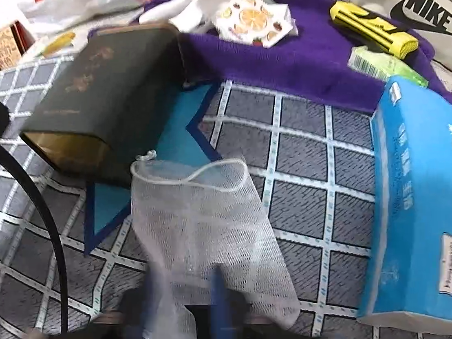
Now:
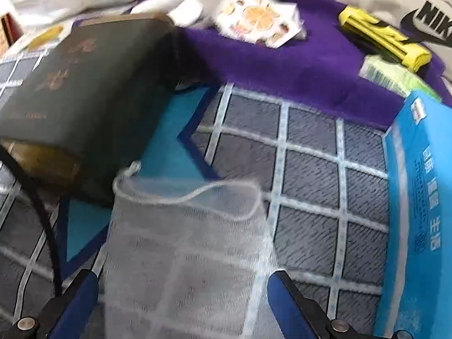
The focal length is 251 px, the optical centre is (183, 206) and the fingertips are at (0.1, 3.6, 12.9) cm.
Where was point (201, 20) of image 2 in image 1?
[202, 24]
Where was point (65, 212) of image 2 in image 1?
[91, 193]
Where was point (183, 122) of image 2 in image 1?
[191, 115]
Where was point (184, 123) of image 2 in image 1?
[191, 115]
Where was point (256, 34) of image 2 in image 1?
[252, 34]
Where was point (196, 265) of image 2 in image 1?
[203, 231]
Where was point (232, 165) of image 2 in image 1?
[233, 148]
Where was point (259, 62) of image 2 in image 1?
[255, 60]
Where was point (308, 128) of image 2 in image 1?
[299, 114]
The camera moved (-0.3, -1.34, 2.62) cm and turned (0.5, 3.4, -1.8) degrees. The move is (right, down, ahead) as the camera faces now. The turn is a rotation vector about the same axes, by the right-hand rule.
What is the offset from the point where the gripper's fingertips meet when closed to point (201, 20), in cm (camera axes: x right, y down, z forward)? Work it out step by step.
Match in image 1: (202, 24)
Lens distortion: too large to triangulate
Estimated depth ≈ 17.3 cm
Right of the camera ≈ 1.6 cm
Down from the camera ≈ -16.1 cm
From the fingertips = (right, down, depth) - fingertips = (1.6, -16.1, 17.3) - (0.1, 3.6, 12.9) = (1.5, -19.7, 4.4) cm
Between the fingers? no
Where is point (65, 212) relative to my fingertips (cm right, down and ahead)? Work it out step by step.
Match in image 1: (91, 193)
Lens distortion: too large to triangulate
Estimated depth ≈ 14.4 cm
Right of the camera ≈ -7.4 cm
Down from the camera ≈ 0.4 cm
From the fingertips = (right, down, depth) - fingertips = (-7.4, 0.4, 14.4) - (0.1, 3.6, 12.9) = (-7.5, -3.2, 1.5) cm
Between the fingers? no
